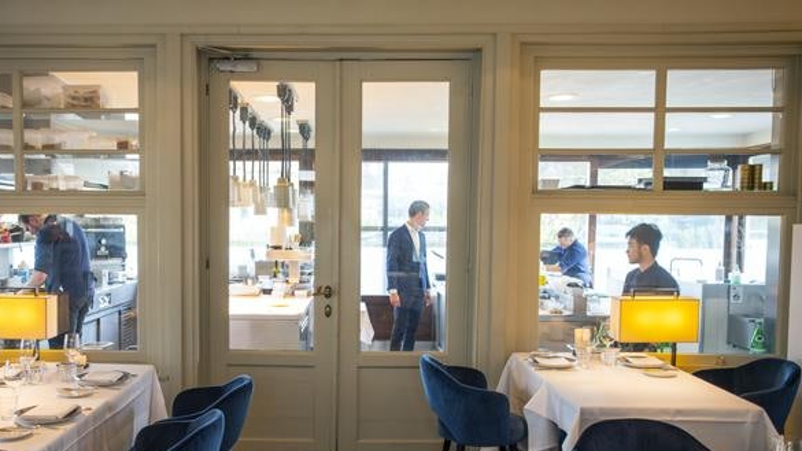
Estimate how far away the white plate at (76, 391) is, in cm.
370.1
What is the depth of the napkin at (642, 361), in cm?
445.3
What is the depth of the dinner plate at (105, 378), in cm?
392.8
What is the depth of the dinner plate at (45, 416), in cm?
314.5
